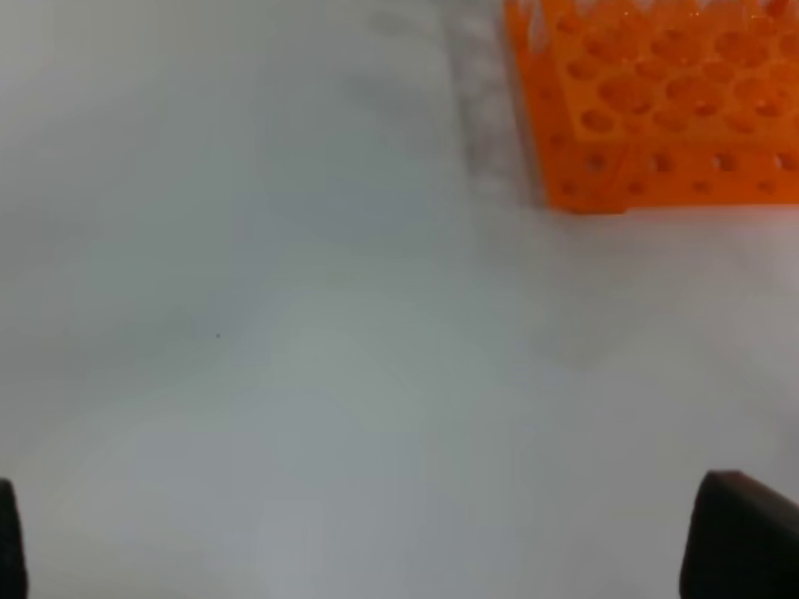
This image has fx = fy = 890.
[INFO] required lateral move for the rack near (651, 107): Right.
